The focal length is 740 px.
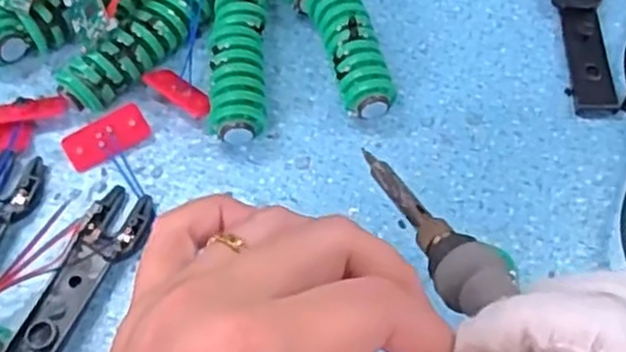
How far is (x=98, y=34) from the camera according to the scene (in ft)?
1.175

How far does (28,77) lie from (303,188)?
15.4 centimetres

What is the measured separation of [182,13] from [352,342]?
235 mm

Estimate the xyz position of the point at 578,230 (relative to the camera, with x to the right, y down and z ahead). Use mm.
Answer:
(119, 24, 327)

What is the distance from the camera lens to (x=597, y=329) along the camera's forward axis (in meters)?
0.184

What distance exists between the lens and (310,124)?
36.0 centimetres

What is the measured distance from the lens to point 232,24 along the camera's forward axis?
14.32 inches

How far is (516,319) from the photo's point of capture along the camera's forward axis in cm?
19.4

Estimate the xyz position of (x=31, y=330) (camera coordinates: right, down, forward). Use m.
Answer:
(-0.114, 0.062, 0.311)

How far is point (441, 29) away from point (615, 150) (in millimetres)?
108

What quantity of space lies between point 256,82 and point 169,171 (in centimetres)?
5.9

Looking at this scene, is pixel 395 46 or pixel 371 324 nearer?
pixel 371 324

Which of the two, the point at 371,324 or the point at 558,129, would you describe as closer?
the point at 371,324

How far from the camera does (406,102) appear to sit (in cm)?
36.3

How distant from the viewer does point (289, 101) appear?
1.202 feet

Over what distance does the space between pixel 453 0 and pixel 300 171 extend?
0.132 m

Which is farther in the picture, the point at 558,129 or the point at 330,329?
the point at 558,129

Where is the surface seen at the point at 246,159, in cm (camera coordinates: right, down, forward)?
(-3.1, -0.8, 35.3)

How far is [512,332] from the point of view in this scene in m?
0.194

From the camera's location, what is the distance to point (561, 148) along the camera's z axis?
34.7 centimetres

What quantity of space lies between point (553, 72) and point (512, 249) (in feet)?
0.330
